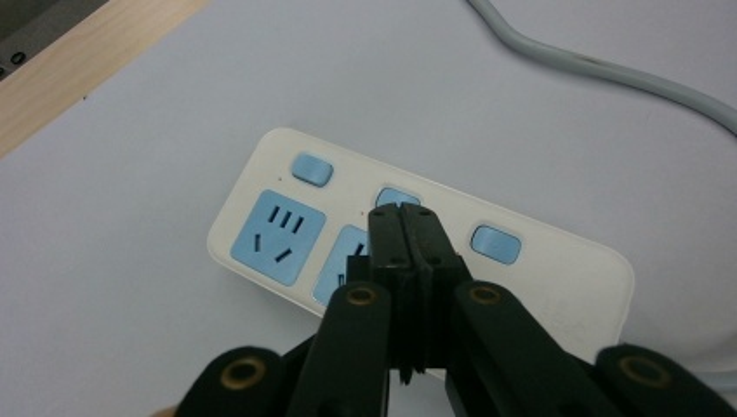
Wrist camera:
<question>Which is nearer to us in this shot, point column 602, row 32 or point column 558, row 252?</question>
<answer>point column 558, row 252</answer>
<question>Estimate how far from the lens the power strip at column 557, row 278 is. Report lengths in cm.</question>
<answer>14.0 cm</answer>
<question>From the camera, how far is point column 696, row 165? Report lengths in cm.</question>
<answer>17.4 cm</answer>
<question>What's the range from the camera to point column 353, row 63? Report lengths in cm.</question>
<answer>22.1 cm</answer>
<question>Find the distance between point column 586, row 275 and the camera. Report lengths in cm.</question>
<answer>13.8 cm</answer>
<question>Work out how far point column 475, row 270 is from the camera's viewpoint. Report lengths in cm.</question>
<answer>14.5 cm</answer>
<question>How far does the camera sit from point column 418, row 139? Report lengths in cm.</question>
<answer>19.9 cm</answer>
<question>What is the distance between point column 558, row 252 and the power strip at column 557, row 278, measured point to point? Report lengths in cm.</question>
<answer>1.0 cm</answer>
